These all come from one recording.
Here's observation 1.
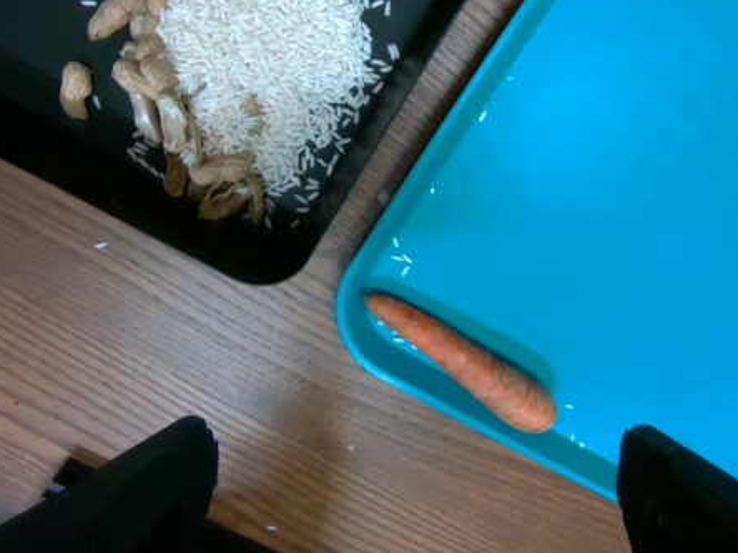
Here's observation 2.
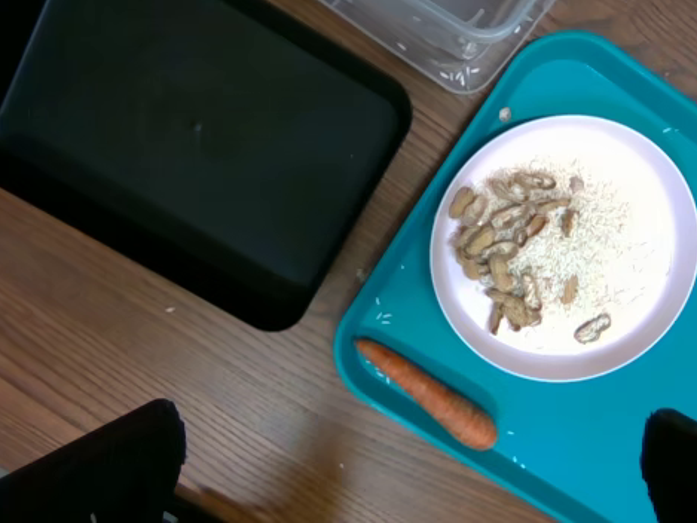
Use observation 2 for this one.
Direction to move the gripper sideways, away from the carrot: left.
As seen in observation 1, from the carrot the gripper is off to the left.
